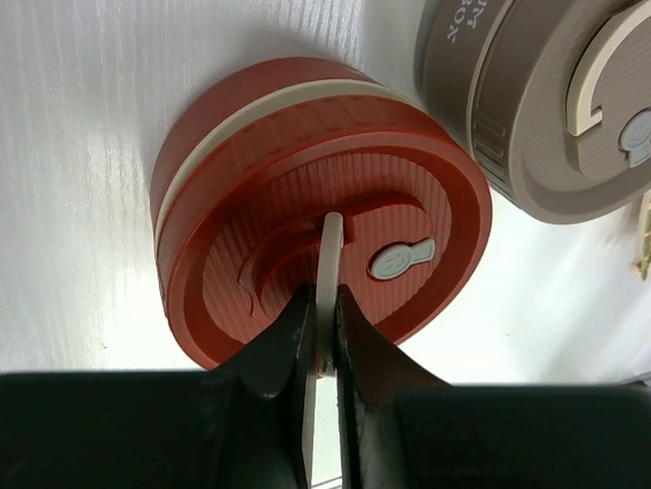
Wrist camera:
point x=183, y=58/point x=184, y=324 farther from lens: Point x=183, y=58.
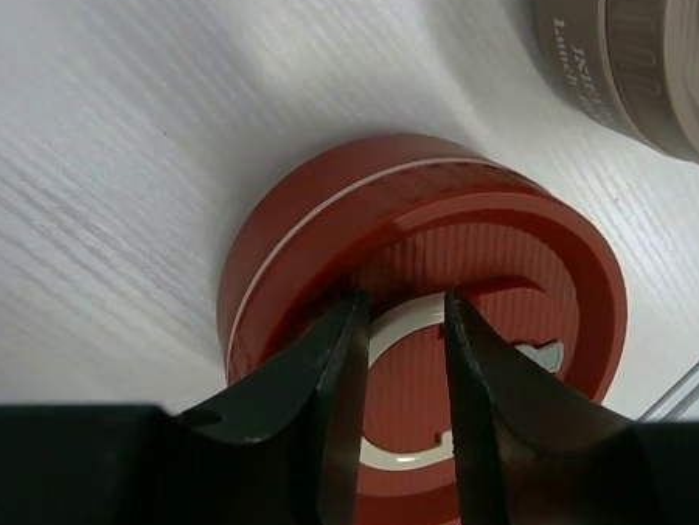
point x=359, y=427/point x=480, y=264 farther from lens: Point x=480, y=264.
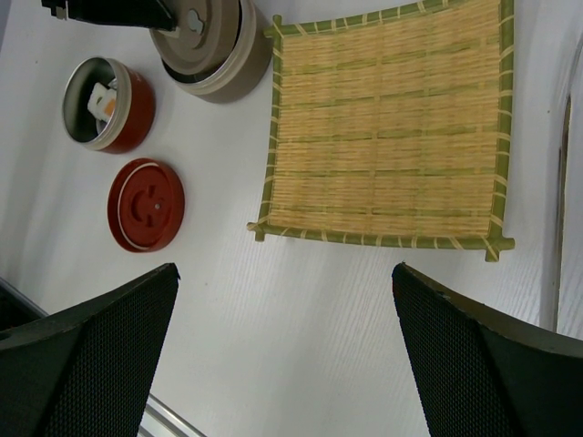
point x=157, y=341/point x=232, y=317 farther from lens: Point x=232, y=317.
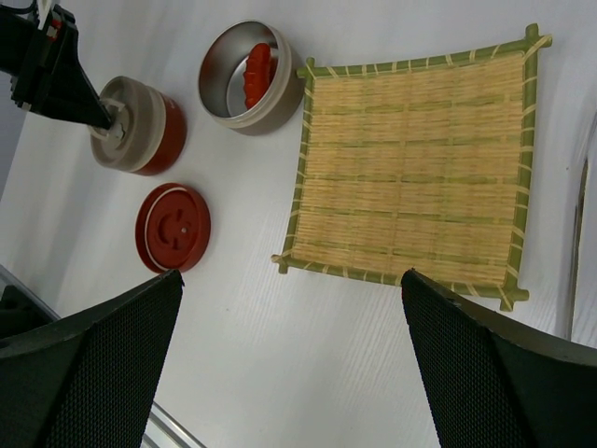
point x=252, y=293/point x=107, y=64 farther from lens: Point x=107, y=64.
